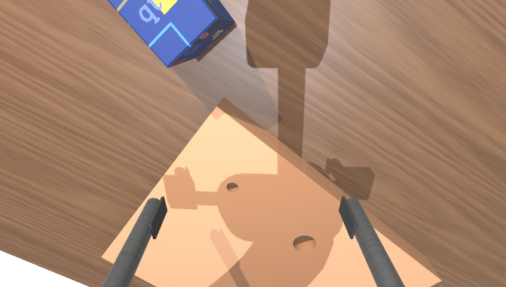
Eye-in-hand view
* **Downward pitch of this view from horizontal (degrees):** 64 degrees
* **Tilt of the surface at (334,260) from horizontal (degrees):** 0 degrees
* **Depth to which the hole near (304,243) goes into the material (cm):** 1 centimetre
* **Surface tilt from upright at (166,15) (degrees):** 90 degrees
